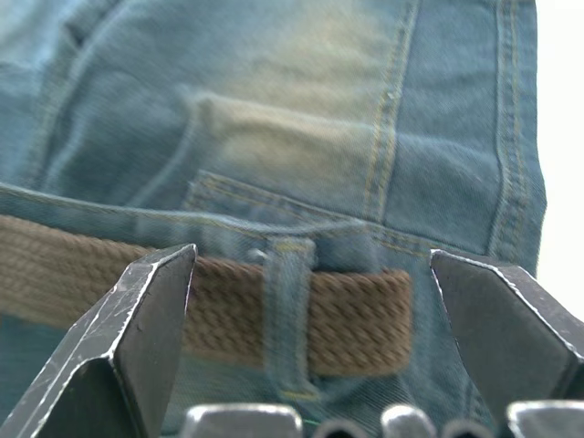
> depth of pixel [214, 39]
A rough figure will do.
233 mm
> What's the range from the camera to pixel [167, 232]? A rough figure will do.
128 mm
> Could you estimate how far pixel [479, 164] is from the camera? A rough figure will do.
184 mm
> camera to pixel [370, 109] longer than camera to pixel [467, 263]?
yes
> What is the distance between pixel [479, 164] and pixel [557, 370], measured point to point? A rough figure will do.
144 mm
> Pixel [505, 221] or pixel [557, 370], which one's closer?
pixel [557, 370]
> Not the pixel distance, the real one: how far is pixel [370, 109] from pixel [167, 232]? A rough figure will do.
137 mm
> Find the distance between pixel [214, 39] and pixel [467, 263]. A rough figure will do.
216 mm
